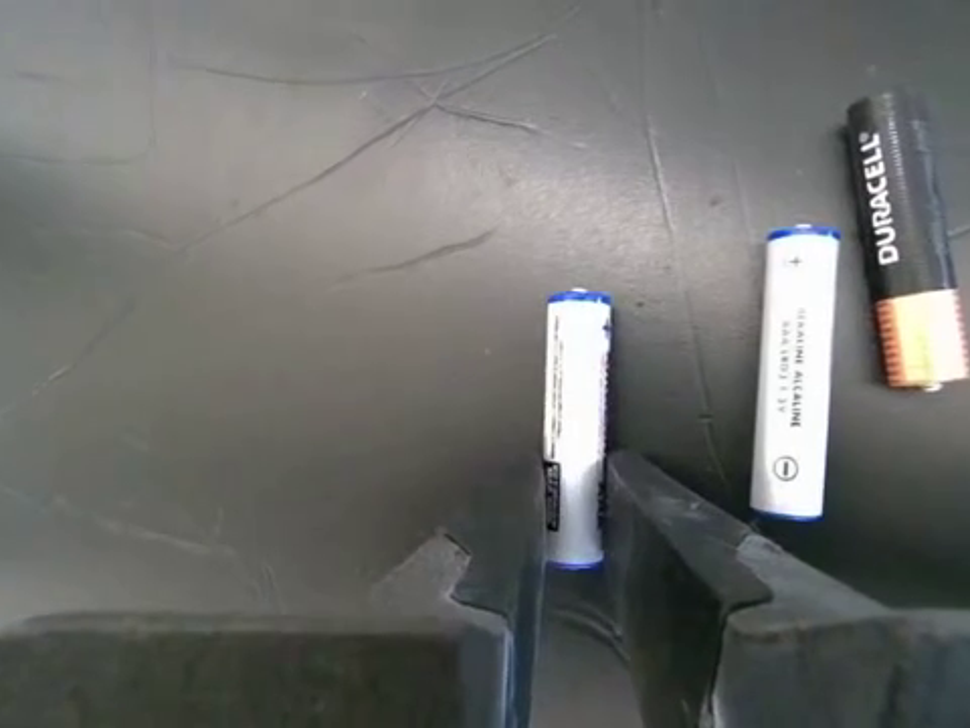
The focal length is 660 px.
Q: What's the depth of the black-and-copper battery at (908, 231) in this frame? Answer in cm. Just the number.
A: 9.8
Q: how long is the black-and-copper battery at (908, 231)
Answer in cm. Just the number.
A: 4.5
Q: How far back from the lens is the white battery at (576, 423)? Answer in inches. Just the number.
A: 4.2
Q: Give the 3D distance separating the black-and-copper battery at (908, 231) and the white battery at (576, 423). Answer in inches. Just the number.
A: 2.3
